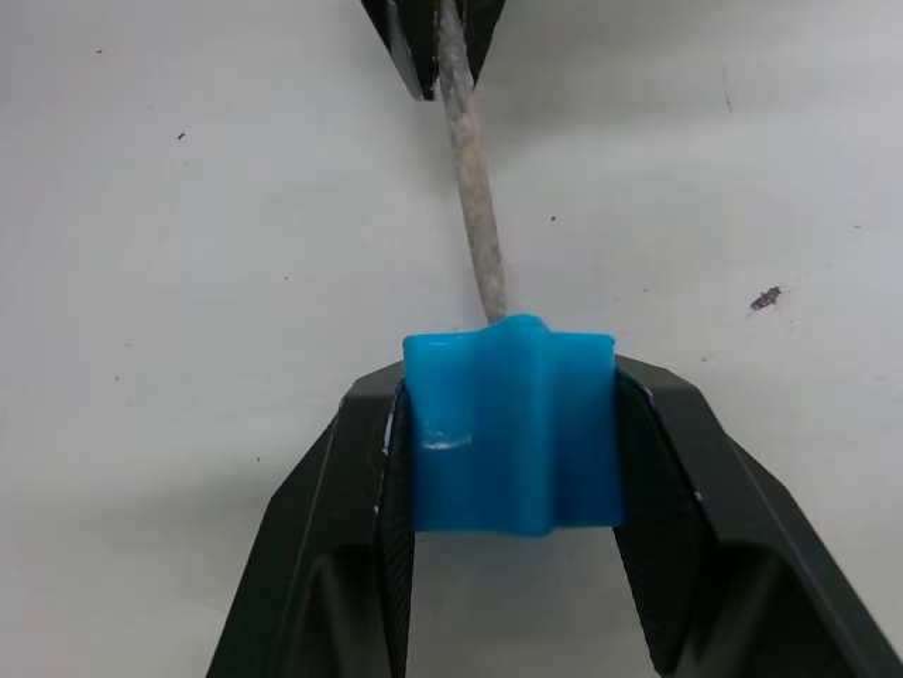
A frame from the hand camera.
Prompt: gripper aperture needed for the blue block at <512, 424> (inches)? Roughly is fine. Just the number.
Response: 1

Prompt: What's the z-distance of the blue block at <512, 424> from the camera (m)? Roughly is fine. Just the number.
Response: 0.08

